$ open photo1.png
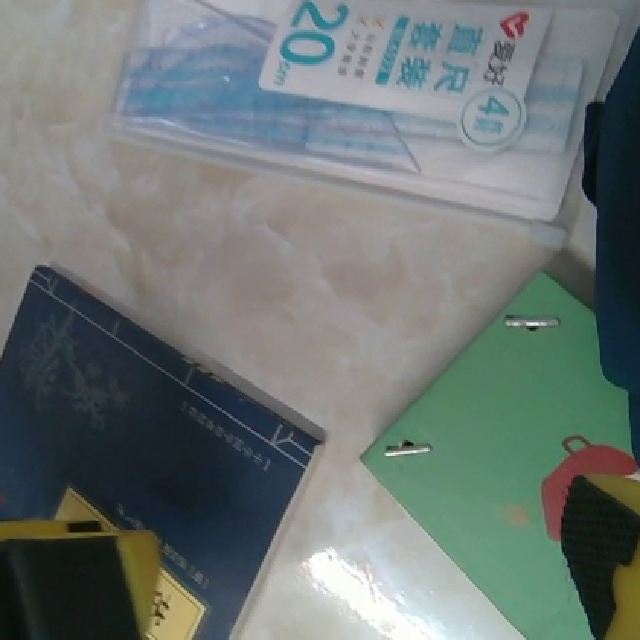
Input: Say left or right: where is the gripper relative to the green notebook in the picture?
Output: left
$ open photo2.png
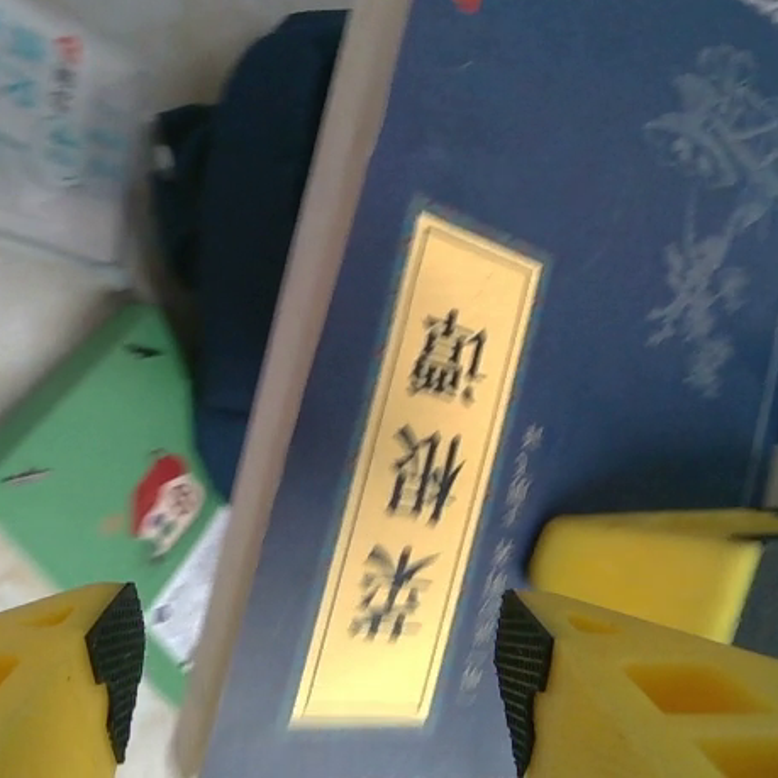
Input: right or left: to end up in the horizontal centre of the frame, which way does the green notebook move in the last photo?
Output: right
